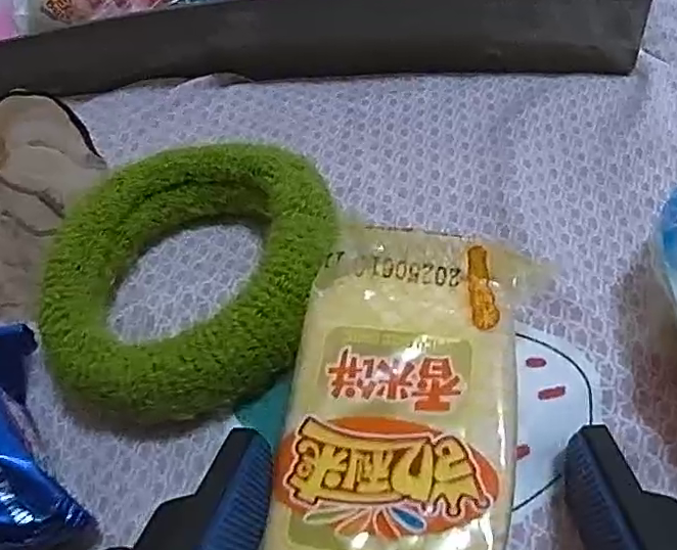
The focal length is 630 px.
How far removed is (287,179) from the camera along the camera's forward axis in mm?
148

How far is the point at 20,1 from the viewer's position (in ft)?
0.68

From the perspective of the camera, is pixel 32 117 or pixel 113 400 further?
pixel 32 117

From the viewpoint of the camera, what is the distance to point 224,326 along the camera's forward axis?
0.13m

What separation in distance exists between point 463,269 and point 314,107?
0.10 meters

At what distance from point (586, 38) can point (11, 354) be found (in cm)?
19.5

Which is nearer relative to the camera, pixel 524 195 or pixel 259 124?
pixel 524 195

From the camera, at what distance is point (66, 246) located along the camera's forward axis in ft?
0.48

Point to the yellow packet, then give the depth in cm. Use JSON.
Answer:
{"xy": [400, 485], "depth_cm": 9.5}

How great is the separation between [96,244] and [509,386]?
102mm

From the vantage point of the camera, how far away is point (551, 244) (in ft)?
0.49

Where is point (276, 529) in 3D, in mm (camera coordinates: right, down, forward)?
(-11, 41, 95)

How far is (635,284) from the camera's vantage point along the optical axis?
13.8 centimetres

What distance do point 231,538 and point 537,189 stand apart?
0.12 meters

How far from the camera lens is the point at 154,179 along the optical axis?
15.9 cm

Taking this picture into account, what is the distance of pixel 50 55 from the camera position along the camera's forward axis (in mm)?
209

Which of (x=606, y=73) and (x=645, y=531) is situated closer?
(x=645, y=531)

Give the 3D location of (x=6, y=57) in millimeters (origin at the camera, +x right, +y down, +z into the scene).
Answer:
(-131, -83, 209)
